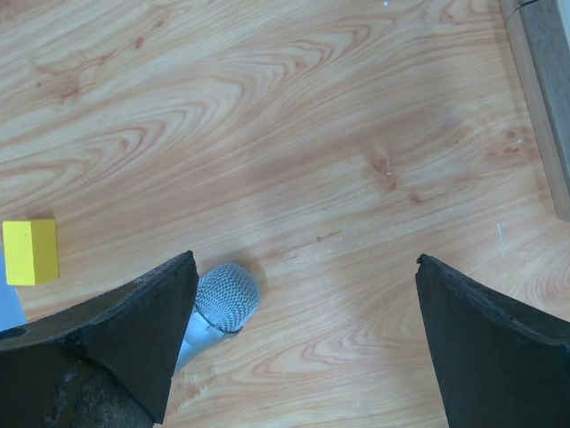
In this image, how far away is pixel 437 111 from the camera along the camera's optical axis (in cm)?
26.6

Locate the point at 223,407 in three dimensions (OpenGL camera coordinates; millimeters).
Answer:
(-49, -156, -312)

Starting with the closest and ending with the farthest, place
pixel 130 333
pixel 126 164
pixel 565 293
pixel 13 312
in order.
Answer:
pixel 130 333 → pixel 565 293 → pixel 126 164 → pixel 13 312

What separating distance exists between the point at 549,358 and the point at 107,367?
8.8cm

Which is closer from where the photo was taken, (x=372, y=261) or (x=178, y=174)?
(x=372, y=261)

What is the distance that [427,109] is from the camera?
0.267 metres

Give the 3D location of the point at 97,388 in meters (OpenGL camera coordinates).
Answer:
(-0.039, -0.036, -0.081)

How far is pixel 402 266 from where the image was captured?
278 millimetres

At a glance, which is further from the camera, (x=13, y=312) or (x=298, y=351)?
(x=13, y=312)

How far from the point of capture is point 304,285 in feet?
0.959

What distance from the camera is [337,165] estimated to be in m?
0.281

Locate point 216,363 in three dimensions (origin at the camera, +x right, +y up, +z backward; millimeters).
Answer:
(-54, -119, -310)

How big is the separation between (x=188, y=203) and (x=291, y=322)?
0.399 feet

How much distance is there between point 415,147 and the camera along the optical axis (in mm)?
270

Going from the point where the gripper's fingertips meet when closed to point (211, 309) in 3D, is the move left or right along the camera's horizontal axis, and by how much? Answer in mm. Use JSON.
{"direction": "left", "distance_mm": 57}

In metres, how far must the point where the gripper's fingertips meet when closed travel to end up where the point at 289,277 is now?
0.148

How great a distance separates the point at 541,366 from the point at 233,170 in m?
0.252

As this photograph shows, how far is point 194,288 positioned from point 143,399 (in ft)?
0.169

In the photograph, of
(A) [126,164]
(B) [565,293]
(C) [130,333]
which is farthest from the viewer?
(A) [126,164]

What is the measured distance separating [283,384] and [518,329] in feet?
0.835

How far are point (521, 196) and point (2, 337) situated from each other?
11.34 inches

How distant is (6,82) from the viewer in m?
0.326

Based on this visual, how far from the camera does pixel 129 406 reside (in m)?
0.096

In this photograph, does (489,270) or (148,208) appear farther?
(148,208)

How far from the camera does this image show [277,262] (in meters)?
0.295

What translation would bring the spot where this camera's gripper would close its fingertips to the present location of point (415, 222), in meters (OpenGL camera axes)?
(0.086, 0.013, -0.125)

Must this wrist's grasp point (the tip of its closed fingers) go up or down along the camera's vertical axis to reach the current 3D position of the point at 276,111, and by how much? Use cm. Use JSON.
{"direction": "up", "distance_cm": 9.4}
